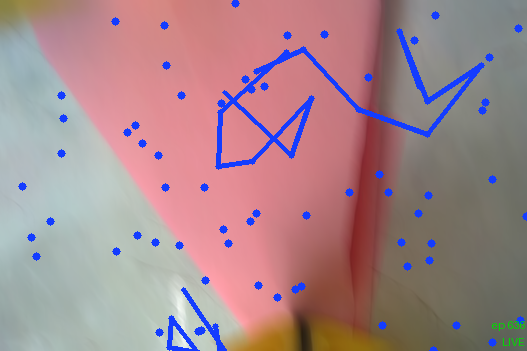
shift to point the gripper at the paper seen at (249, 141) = 1.2 cm to the left, 4.9 cm up
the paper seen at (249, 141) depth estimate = 7.8 cm
